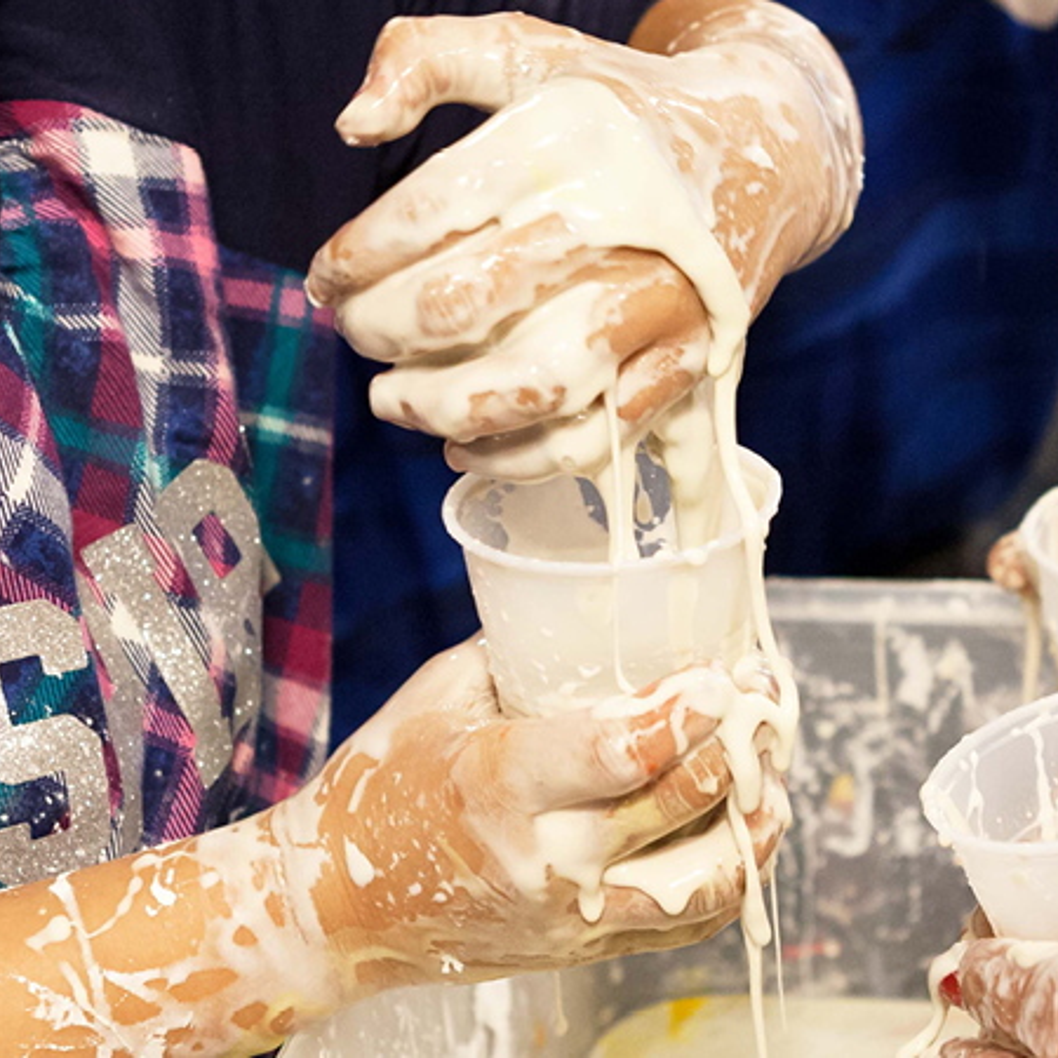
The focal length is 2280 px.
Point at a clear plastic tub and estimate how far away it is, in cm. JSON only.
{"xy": [596, 600], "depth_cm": 58.3}
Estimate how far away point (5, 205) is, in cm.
70.1
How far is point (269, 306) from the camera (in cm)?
81.3
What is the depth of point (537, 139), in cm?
56.9
